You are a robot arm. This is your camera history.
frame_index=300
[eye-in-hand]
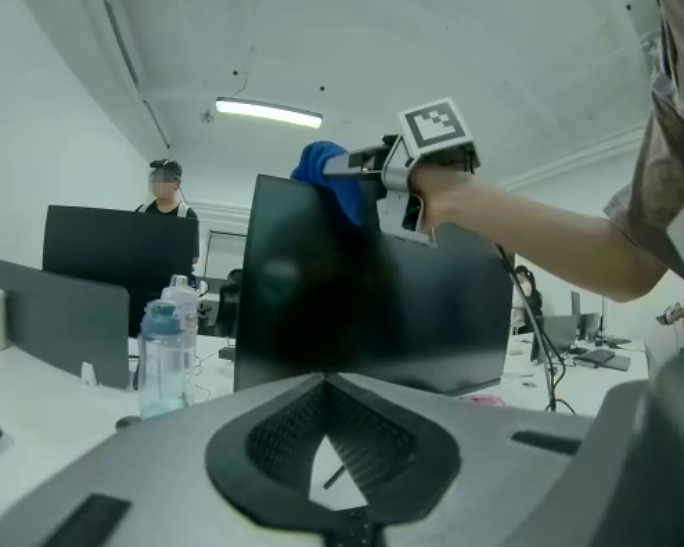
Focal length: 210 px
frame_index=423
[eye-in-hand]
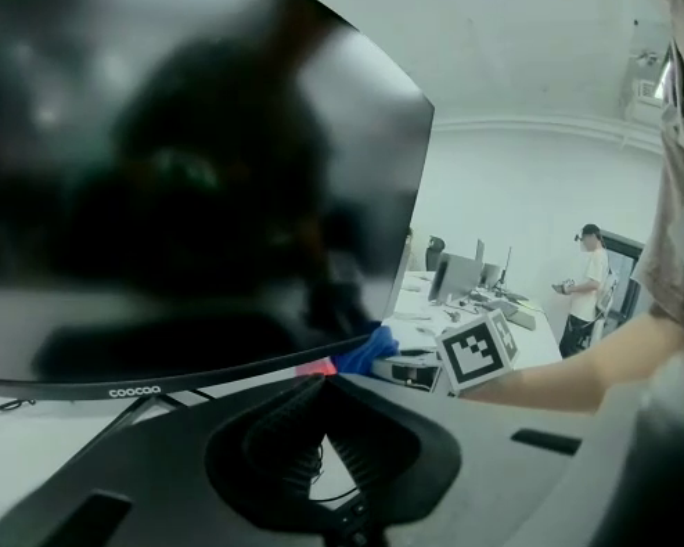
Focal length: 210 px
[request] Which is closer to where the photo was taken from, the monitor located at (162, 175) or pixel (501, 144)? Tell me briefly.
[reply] Should be the monitor located at (162, 175).
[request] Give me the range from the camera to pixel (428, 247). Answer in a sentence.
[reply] I'd say 2477 mm.
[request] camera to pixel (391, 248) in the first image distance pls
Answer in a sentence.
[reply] That's 335 mm.
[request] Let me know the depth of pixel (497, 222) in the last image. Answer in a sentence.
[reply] I'd estimate 2591 mm.
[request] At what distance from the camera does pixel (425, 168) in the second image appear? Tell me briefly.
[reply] Maybe 3213 mm.
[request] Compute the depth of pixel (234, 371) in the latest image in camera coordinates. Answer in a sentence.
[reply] That's 170 mm.
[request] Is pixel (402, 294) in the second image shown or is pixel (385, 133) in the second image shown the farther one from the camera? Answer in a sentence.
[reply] It's pixel (402, 294) in the second image shown.
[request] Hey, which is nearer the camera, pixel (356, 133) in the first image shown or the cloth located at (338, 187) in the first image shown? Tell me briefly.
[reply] The cloth located at (338, 187) in the first image shown.
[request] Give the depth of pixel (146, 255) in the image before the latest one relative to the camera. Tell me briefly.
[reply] 461 mm, roughly.
